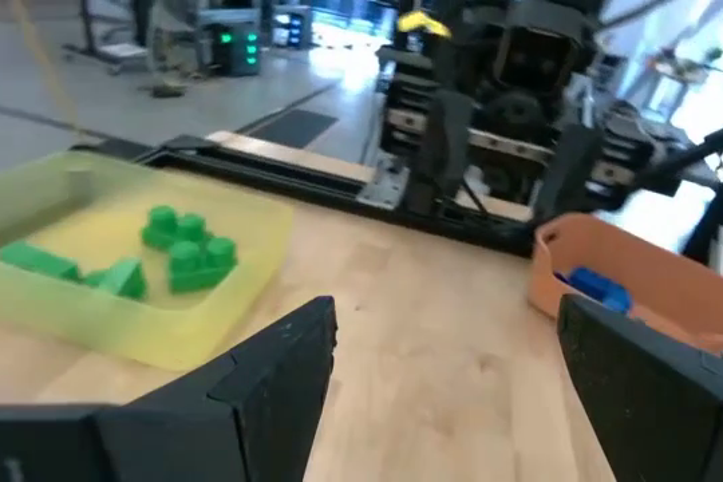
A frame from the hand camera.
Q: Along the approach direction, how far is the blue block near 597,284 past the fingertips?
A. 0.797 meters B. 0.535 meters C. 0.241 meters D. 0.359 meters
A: D
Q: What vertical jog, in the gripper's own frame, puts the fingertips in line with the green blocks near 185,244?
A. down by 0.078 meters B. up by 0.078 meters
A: A
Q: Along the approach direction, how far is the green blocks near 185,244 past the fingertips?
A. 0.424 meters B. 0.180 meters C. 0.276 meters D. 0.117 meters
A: C
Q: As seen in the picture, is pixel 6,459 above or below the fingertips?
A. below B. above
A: A
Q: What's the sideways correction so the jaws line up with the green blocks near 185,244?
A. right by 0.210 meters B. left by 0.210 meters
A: B
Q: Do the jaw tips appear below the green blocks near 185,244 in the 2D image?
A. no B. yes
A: B
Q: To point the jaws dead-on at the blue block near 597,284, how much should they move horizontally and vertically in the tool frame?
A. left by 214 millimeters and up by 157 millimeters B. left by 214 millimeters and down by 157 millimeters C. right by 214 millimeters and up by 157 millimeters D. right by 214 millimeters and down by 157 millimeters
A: D
